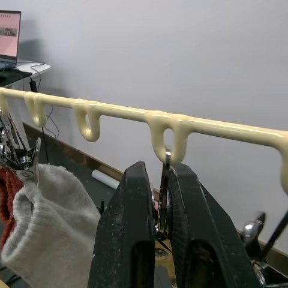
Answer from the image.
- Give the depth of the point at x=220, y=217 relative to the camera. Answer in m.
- approx. 0.069m
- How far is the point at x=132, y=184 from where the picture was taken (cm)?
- approx. 7.7cm
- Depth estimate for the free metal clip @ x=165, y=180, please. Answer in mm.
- approx. 92mm
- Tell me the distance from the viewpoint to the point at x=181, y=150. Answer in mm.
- approx. 90mm
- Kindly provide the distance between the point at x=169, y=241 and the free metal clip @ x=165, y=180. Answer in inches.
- approx. 0.9in
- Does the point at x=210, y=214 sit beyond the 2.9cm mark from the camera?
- yes
